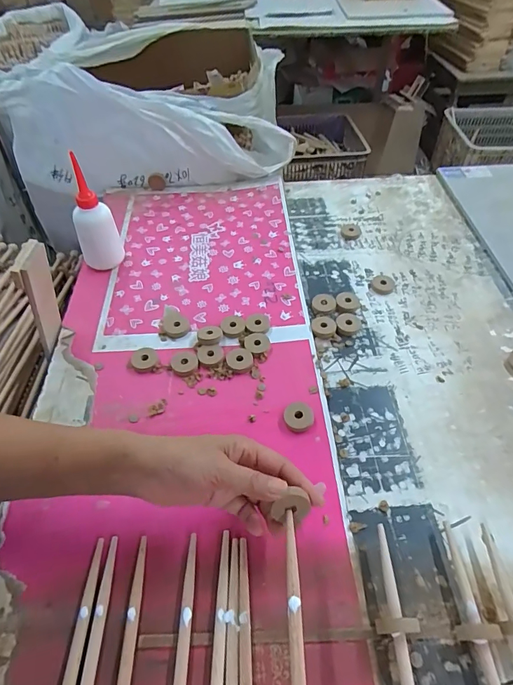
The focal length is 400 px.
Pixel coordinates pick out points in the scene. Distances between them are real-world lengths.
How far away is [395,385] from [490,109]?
186.6 cm

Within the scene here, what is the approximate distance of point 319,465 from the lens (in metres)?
0.447

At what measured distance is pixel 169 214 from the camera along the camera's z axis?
0.750 m

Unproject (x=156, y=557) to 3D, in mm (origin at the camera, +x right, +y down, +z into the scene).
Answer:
(-96, 206, 386)

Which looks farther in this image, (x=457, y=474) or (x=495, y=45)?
(x=495, y=45)

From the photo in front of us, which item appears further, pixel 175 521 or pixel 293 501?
pixel 175 521

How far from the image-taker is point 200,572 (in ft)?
1.241

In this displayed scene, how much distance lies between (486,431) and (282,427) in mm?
239

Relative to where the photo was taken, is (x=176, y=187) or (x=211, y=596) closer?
(x=211, y=596)

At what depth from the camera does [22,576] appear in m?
0.380

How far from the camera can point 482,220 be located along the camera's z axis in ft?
2.288

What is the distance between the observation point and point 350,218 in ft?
2.406

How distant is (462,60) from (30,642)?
219.4 cm

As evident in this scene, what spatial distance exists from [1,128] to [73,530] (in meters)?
1.560

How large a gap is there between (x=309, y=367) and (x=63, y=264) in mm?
656

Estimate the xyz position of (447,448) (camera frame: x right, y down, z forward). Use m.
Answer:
(0.218, 0.121, 0.460)

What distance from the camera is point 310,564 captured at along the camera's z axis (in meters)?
0.383

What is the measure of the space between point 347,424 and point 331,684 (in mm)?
241

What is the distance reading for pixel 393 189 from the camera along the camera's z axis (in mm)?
792

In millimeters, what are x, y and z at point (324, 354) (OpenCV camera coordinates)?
(92, 16, 545)

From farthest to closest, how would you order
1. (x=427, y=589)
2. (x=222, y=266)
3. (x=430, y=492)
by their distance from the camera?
(x=222, y=266) > (x=430, y=492) > (x=427, y=589)

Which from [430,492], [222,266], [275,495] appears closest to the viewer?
[275,495]

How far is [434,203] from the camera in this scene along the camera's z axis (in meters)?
0.754
